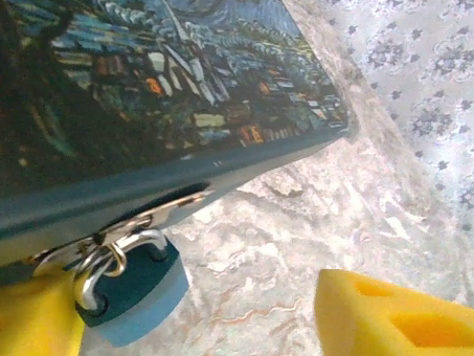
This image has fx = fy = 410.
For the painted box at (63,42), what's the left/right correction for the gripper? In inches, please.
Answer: left 0.8 inches
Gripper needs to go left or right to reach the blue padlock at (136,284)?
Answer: left
